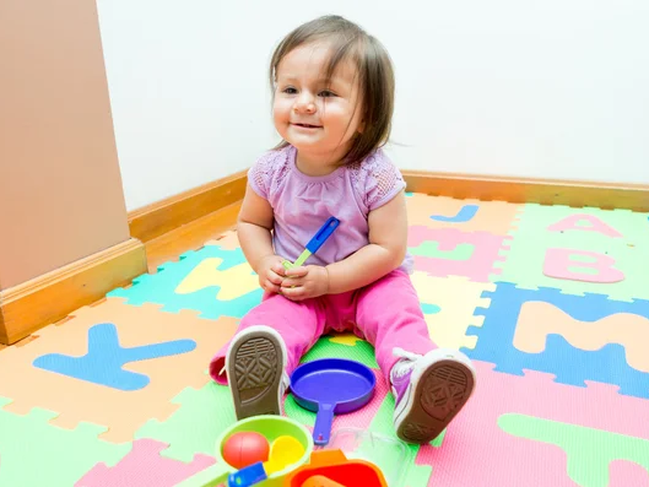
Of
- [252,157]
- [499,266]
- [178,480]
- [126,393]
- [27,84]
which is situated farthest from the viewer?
[252,157]

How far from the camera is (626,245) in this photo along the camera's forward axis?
1.26m

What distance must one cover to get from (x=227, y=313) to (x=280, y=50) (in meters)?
0.43

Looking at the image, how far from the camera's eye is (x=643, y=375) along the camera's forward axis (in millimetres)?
753

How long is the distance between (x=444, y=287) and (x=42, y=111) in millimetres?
737

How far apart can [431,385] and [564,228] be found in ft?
3.09

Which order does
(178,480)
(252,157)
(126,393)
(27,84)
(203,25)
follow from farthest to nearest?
(252,157)
(203,25)
(27,84)
(126,393)
(178,480)

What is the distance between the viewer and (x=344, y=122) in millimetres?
795

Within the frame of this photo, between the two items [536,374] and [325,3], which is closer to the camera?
[536,374]

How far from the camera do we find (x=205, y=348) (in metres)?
0.85

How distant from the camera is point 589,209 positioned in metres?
1.55

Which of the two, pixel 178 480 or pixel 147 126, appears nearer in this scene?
pixel 178 480

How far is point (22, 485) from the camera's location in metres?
0.59

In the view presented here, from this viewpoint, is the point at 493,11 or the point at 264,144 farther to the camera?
the point at 264,144

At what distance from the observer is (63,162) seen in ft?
3.12

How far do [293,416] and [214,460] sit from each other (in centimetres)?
11

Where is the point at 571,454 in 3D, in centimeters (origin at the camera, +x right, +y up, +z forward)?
(26, -23, 61)

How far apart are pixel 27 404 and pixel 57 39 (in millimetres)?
557

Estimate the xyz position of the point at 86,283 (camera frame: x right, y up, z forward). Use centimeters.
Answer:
(-42, -7, 101)

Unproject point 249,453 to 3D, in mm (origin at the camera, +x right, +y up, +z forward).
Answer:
(-71, -199, 543)

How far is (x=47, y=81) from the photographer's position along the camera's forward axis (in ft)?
2.96

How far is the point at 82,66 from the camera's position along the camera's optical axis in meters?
0.96

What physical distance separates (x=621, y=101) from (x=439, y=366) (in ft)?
3.92
